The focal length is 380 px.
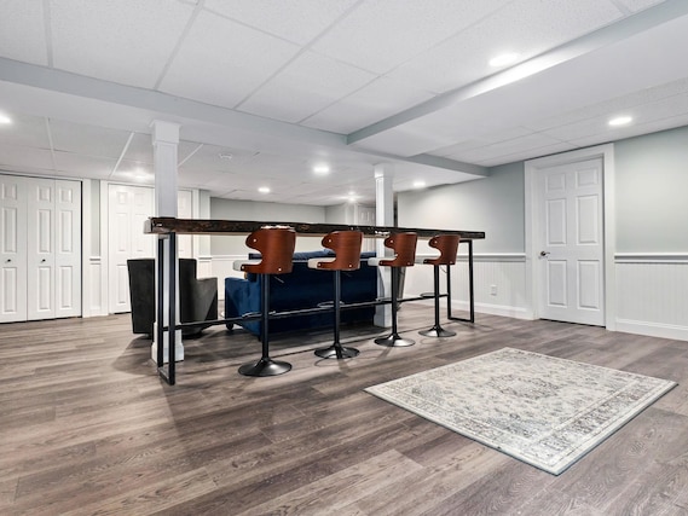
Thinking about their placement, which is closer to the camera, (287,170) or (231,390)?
(231,390)

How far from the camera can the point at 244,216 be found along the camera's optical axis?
8687 millimetres

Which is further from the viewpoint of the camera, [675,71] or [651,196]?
[651,196]

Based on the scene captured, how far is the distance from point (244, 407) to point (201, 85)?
2.50m

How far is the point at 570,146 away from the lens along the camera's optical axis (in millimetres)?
4937

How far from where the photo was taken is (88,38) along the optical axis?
238cm

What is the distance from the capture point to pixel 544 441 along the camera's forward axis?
1.89 m

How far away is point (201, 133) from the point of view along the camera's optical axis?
3.77 metres

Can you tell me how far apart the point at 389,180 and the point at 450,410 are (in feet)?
11.4

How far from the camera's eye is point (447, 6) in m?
2.15

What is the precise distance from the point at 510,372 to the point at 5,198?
22.9 feet

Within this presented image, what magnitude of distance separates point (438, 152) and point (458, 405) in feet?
12.3

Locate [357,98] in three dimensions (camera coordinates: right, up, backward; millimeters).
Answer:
(117, 1417, -3383)

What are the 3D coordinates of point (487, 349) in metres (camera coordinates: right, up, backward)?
(1.39, -0.89, -3.70)

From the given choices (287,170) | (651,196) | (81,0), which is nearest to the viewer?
(81,0)

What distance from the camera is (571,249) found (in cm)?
518

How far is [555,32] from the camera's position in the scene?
7.86 feet

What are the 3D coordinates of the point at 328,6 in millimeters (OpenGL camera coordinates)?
(-89, 1416, -2144)

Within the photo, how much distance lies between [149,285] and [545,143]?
16.6 ft

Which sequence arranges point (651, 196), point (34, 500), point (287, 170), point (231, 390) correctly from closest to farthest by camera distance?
point (34, 500) → point (231, 390) → point (651, 196) → point (287, 170)

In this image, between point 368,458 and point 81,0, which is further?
point 81,0

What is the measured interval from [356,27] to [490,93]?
1.29m

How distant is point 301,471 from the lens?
5.37ft
